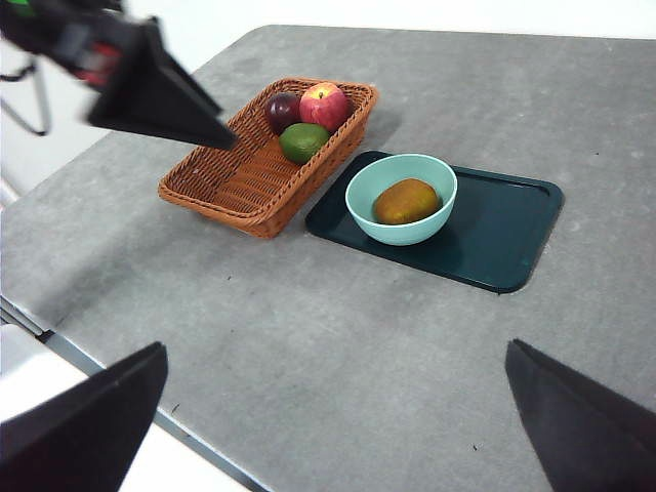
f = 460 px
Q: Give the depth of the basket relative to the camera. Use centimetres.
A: 66.4
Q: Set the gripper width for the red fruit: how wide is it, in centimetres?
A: 6.8
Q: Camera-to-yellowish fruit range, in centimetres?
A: 49.8
